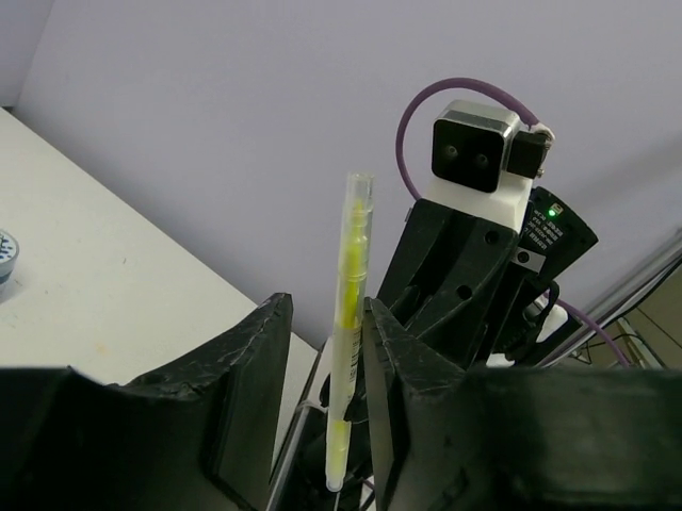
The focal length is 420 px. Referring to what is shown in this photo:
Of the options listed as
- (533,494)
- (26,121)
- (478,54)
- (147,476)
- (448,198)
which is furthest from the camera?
(26,121)

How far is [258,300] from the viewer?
799mm

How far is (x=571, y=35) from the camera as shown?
1.881 ft

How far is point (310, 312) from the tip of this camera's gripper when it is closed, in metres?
0.65

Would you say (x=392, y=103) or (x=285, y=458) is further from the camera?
(x=392, y=103)

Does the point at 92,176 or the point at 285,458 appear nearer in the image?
the point at 285,458

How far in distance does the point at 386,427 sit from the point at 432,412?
0.03 m

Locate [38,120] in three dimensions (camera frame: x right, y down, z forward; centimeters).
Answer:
(-54.7, -25.1, 74.9)

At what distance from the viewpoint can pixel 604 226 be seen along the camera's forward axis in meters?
0.65

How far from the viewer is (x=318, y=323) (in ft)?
2.61

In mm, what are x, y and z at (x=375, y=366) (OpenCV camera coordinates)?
(8, 24, 95)

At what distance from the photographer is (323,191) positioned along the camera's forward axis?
2.338 feet

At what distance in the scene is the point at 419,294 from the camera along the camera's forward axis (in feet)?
0.70

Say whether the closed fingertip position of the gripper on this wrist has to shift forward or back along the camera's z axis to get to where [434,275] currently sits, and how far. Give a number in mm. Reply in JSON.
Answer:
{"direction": "forward", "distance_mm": 77}

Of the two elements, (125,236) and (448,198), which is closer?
(448,198)

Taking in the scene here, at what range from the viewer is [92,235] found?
615 mm

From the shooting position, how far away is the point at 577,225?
0.27m

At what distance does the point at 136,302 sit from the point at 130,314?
28 mm

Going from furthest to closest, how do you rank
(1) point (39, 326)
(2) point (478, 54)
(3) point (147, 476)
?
(2) point (478, 54) → (1) point (39, 326) → (3) point (147, 476)

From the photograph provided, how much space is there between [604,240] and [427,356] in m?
0.69

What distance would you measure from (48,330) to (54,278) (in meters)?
0.09

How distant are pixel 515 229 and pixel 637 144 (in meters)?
0.52

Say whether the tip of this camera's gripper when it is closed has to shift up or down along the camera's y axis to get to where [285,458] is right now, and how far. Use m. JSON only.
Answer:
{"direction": "down", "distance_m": 0.233}

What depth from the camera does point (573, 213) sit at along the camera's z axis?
0.27 meters

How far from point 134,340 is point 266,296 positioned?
11.67 inches

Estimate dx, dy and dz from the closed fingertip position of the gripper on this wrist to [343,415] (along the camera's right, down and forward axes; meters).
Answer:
(0.007, 0.048, 0.022)

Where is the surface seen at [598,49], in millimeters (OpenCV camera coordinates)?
(356, -291, 573)
